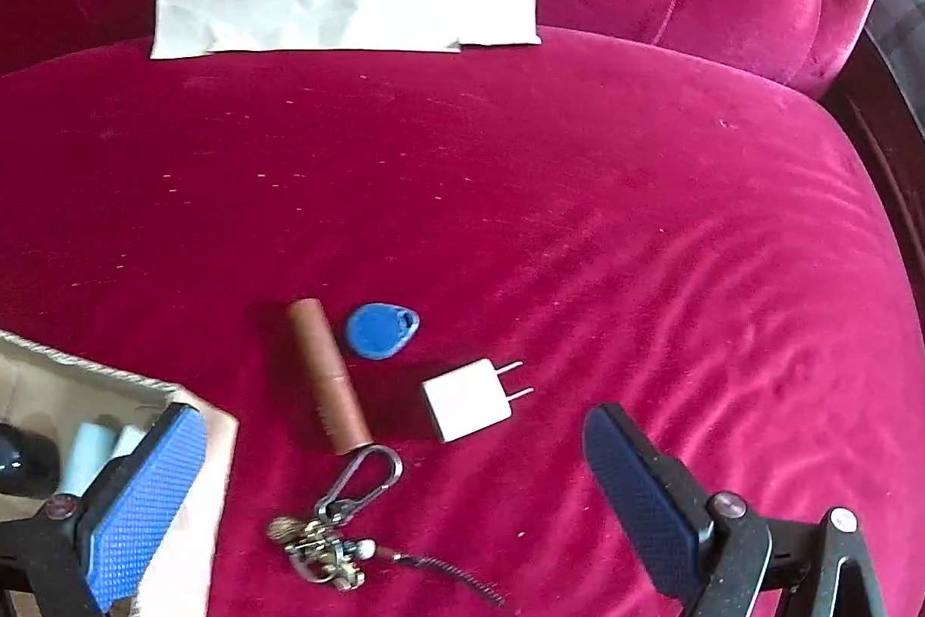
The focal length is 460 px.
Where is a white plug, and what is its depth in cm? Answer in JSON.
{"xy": [467, 398], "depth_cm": 18.7}
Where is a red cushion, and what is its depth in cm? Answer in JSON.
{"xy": [653, 227], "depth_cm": 24.9}
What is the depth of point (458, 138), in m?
0.275
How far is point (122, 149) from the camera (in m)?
0.275
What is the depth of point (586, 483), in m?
0.193
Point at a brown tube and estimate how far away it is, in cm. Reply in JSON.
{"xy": [336, 402], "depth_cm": 19.7}
